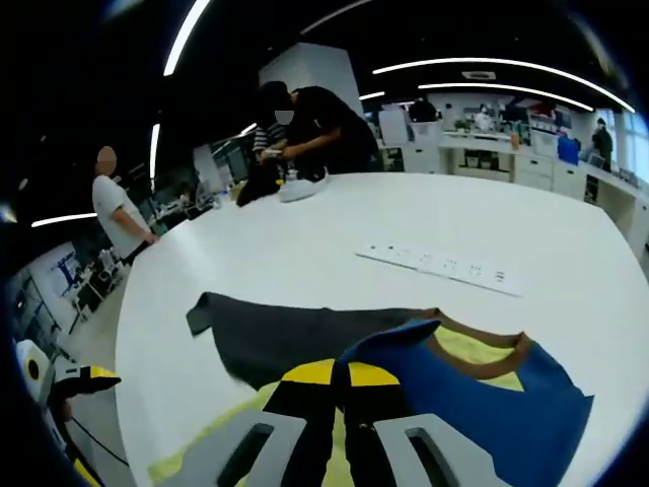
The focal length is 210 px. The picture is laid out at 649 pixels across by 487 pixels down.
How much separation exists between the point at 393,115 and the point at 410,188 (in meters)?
1.670

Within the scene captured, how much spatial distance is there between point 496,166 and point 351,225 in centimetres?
406.2

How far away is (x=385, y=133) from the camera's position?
6.253 feet

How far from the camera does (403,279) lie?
0.312 meters

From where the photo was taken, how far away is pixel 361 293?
309 mm

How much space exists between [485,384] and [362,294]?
205 mm

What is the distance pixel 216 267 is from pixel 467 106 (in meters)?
5.230

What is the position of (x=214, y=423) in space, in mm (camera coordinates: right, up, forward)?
(-137, -186, 161)

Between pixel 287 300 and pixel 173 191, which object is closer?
pixel 287 300

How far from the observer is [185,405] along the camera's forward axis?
0.178 meters

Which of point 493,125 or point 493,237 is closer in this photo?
point 493,237

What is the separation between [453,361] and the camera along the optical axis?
0.179 m

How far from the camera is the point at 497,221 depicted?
0.372 m

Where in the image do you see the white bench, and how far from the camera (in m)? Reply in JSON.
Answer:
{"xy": [487, 228], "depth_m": 0.363}

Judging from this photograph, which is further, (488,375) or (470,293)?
(470,293)

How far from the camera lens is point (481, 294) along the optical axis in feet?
0.795

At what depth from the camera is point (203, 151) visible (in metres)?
3.716

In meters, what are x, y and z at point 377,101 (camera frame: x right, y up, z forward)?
(0.958, 3.561, 3.845)
